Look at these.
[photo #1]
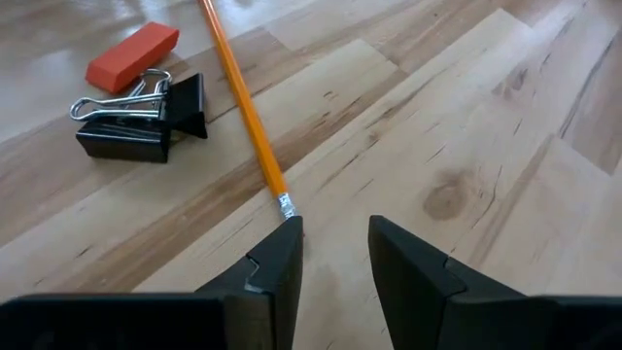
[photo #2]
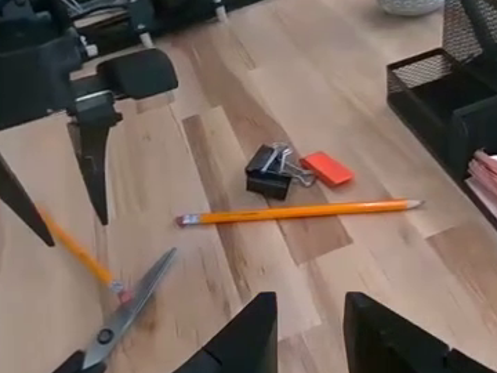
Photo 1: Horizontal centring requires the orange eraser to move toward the right.
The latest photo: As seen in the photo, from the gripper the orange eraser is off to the right.
